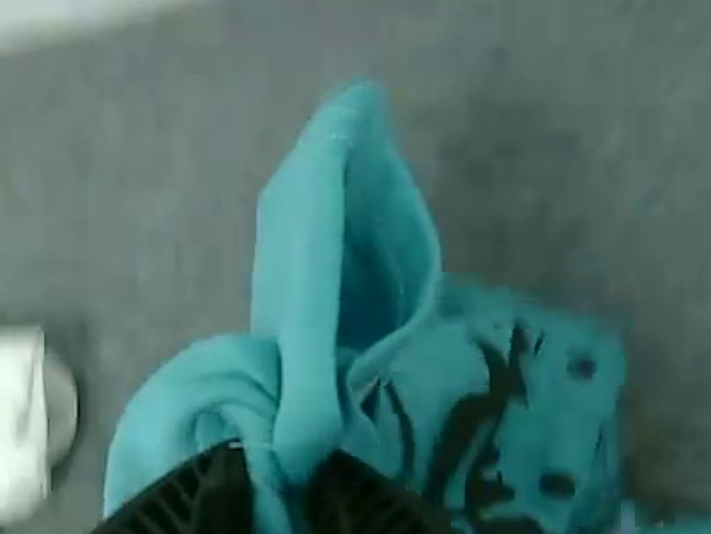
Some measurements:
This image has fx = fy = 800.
Question: What's the depth to the point at <473, 112>, in millimeters?
Answer: 367 mm

Question: What's the depth to the point at <400, 108>, in millimeters?
Answer: 371 mm

Question: What's the depth to the point at <87, 30>, in millimeters?
Answer: 408 mm

Question: What's the depth to the point at <600, 312>, in millimeters?
Answer: 327 mm

Question: What's the depth to the point at <7, 207>, in millimeters?
Answer: 375 mm

Question: What's the depth to the point at <347, 82>, in millimeters?
Answer: 379 mm

